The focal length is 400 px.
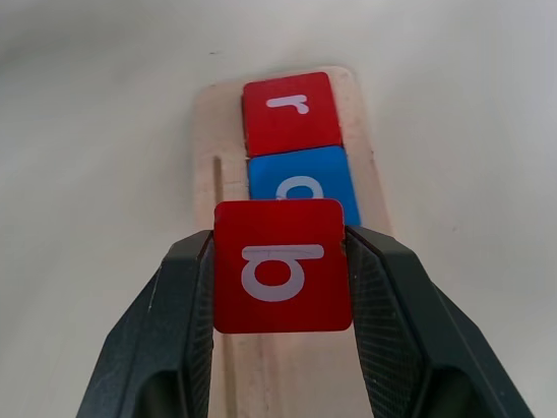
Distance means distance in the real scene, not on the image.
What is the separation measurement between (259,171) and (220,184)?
0.051 feet

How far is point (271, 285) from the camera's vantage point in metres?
0.095

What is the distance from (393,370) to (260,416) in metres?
0.061

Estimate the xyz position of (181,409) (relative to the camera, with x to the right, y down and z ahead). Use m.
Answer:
(-0.015, 0.030, 0.060)

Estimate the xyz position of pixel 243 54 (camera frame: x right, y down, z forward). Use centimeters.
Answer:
(-1.5, -6.7, 17.3)

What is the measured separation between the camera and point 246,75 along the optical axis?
16.9 cm

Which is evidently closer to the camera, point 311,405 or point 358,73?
point 311,405

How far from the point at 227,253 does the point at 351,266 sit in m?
0.030

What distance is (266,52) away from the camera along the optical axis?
6.84 inches

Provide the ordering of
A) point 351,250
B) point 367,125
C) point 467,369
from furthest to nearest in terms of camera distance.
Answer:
point 367,125 > point 351,250 > point 467,369

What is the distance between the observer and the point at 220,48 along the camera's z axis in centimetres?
17.5

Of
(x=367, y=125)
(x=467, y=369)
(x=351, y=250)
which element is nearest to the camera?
(x=467, y=369)

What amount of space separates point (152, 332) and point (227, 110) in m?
0.109

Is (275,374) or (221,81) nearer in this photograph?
(275,374)

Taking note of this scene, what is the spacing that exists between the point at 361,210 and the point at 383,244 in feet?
0.147

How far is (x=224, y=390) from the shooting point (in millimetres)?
115

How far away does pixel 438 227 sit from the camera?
0.135 metres

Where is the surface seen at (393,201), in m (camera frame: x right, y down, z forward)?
(0.038, -0.002, 0.134)

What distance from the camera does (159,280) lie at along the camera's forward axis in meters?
0.071

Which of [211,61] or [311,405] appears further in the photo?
[211,61]

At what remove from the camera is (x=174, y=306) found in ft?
0.214

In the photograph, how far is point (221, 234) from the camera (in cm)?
10.0

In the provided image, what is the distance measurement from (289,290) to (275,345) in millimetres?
32
